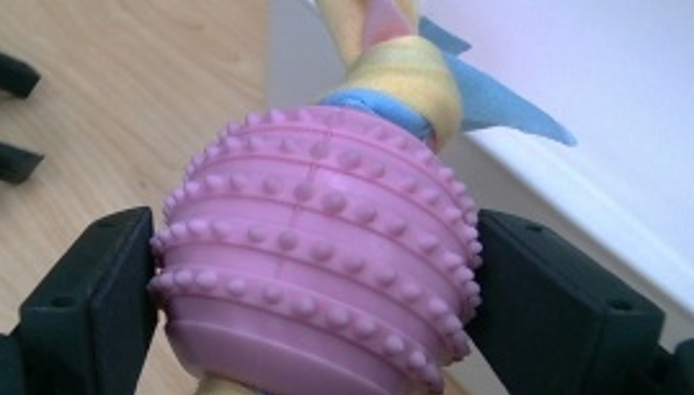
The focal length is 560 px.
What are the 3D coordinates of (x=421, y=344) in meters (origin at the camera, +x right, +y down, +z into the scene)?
(0.011, 0.021, 0.082)

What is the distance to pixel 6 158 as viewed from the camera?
11.11 inches

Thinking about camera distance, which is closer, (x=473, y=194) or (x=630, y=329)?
(x=630, y=329)

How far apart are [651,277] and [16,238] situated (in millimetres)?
293

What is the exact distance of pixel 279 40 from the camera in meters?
0.239

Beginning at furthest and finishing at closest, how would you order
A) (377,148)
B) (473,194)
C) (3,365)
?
(473,194)
(377,148)
(3,365)

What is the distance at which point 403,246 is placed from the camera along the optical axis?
80 mm

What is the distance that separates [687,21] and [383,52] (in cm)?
25.9

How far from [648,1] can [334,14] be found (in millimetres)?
257

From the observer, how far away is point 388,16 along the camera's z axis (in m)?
0.101

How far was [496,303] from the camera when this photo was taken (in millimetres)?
93

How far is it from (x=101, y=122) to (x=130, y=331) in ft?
0.986

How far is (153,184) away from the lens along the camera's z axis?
0.324 m

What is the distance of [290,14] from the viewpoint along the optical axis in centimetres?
22.3

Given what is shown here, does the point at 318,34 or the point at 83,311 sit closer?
the point at 83,311

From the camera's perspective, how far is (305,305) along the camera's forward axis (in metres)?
0.073

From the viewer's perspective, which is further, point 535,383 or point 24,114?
point 24,114

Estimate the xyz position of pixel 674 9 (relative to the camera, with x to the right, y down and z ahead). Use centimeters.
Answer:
(15.6, -9.0, 30.0)

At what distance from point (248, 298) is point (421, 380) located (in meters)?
0.028

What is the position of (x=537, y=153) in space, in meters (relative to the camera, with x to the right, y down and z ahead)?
(0.118, -0.027, 0.374)

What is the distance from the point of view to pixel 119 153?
33.3 centimetres

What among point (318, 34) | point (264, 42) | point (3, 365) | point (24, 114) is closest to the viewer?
point (3, 365)

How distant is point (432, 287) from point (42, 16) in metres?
0.412
